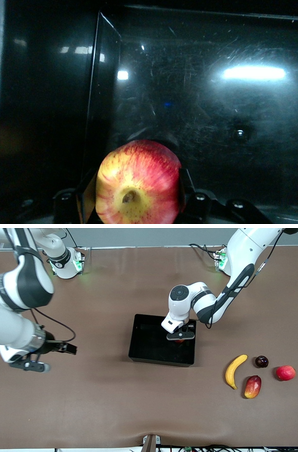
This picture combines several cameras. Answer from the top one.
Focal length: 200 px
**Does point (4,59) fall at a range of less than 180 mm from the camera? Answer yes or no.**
Yes.

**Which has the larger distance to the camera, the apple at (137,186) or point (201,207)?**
apple at (137,186)

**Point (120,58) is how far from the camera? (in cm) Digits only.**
19.2

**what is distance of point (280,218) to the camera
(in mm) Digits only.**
178

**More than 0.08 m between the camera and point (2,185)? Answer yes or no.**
Yes.

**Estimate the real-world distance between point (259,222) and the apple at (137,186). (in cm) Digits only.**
7.2

